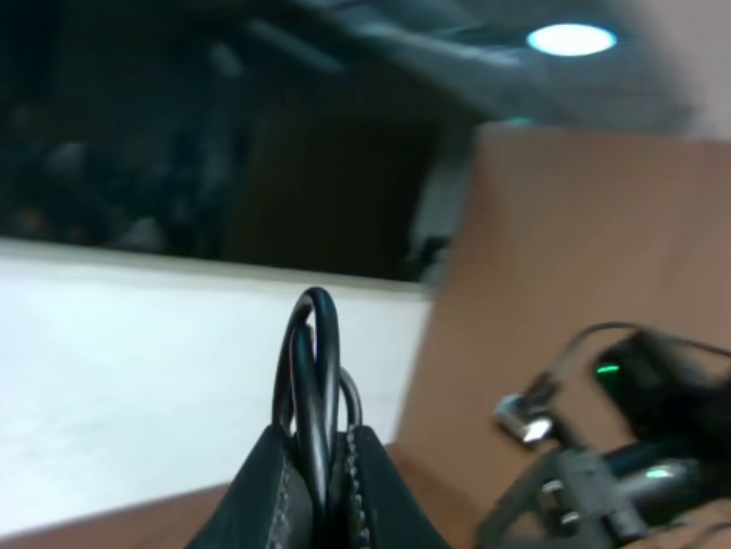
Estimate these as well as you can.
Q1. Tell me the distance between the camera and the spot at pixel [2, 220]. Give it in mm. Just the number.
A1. 566

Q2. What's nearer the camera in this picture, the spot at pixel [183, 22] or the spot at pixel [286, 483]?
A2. spot at pixel [286, 483]

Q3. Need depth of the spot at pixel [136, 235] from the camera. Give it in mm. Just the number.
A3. 699

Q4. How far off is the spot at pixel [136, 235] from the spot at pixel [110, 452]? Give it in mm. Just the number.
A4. 314

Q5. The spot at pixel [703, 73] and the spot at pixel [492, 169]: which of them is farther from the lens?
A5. spot at pixel [703, 73]

